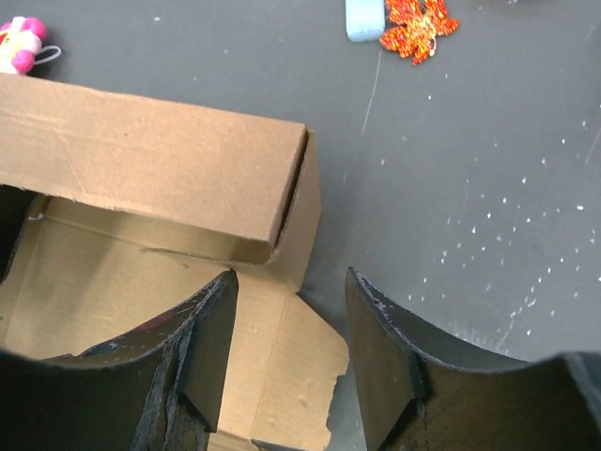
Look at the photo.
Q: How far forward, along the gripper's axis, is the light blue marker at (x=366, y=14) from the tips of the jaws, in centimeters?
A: Still 16.1 cm.
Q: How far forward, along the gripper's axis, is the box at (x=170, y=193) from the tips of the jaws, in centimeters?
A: Still 0.9 cm.
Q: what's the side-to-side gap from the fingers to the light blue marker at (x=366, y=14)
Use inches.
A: From here, 1.7 in to the right.
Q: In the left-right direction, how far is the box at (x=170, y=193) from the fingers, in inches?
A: 1.6 in to the left, approximately.
